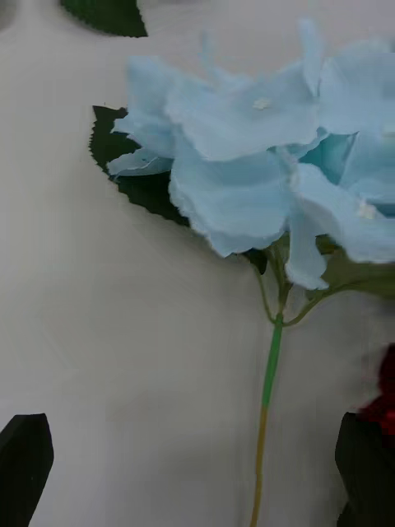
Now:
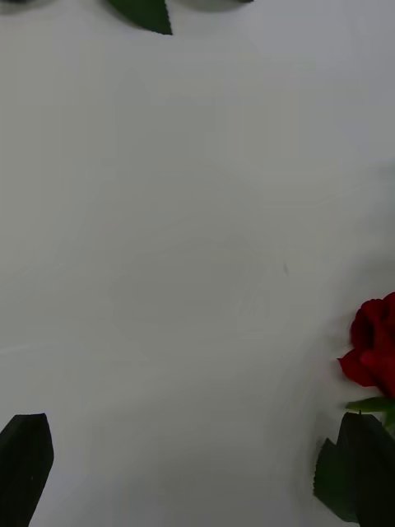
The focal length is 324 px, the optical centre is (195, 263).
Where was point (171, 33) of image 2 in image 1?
[146, 34]
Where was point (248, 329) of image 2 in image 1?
[251, 377]
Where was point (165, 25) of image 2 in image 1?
[139, 26]
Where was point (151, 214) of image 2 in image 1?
[132, 254]
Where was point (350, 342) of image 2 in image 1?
[379, 386]
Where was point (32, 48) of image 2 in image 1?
out of view
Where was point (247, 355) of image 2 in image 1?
[250, 406]
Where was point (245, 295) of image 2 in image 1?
[246, 338]
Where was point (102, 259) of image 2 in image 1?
[81, 309]
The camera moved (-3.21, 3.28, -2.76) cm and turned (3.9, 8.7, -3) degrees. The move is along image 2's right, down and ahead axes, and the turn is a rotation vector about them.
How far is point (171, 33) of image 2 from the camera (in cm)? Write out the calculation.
Same point in image 1: (146, 34)
Lens distortion: too large to triangulate
Depth by eye ≈ 20.3 cm
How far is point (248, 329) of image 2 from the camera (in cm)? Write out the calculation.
Same point in image 1: (251, 377)
Lens distortion: small
Without the rotation = (251, 377) rotated by (-3.9, -8.7, 3) degrees = (195, 402)
Disparity in y = 402 - 329 = 73 px
Pixels from centre = 402 - 263 = 139 px
Depth = (focal length * move down - pixels from centre * move ahead) / disparity = (324 * 3.28 - 139 * (-2.76)) / 73 = (1062.72 - (-383.64)) / 73 = 1446.36 / 73 = 19.8 cm
